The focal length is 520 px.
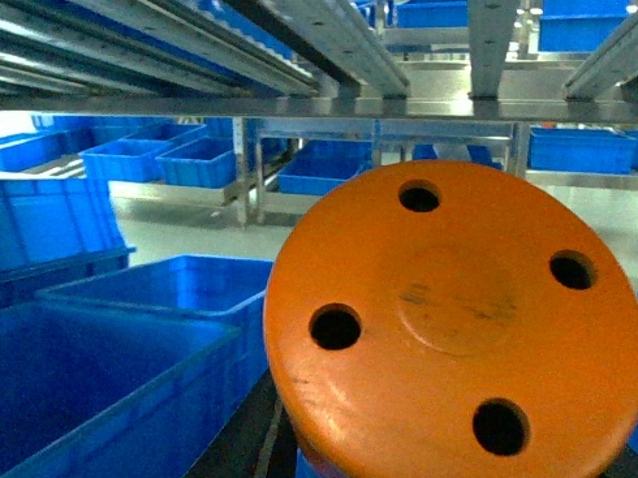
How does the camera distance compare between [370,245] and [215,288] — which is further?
[215,288]

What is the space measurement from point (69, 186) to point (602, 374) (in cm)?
114.2

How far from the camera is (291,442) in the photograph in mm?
76

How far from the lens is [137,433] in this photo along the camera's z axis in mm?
460

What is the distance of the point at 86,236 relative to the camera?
42.44 inches

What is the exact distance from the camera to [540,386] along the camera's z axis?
0.061 metres

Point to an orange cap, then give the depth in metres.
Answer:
[457, 348], 0.061 metres

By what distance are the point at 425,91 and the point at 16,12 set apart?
1.901 ft

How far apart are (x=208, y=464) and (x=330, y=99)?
891 mm

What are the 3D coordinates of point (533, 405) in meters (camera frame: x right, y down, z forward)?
(0.026, 0.020, 0.061)

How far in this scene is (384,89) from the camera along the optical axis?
831 mm

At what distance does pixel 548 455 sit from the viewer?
0.060 metres

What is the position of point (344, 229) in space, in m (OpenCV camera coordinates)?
(0.003, -0.001, 0.067)

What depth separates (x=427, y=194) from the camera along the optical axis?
70mm

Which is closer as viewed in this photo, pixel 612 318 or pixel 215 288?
pixel 612 318

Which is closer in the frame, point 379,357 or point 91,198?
point 379,357

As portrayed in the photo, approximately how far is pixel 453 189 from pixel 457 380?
0.025m

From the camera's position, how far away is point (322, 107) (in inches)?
36.04
